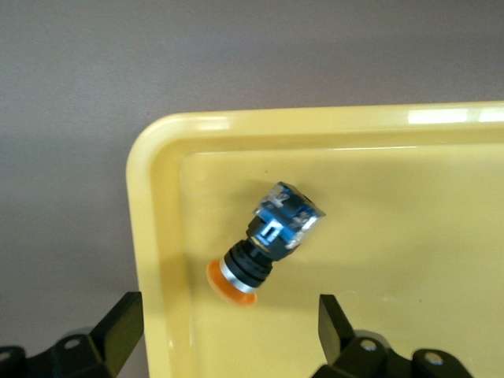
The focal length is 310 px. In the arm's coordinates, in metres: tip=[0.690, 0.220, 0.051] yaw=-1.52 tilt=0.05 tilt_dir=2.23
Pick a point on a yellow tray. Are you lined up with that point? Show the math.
Yellow tray: at (405, 179)
Where the gripper would land: (237, 282)
Error right in the picture: about 0.111 m
Error up in the picture: about 0.059 m
Picture right, in the arm's axes = (cos(yaw), sin(yaw)) = (cos(-1.52), sin(-1.52)) = (0.051, -0.999)
Picture up, in the arm's axes = (-sin(yaw), cos(yaw)) = (0.999, 0.051)
Move = error right * picture right + error up * picture up = 0.111 * (0.051, -0.999) + 0.059 * (0.999, 0.051) = (0.065, -0.108) m
New position = tip + move = (0.690, 0.220) + (0.065, -0.108) = (0.755, 0.112) m
Length of the move = sqrt(0.065^2 + (-0.108)^2) = 0.126 m
Lined up (within 0.02 m)? 0.126 >= 0.02, so no
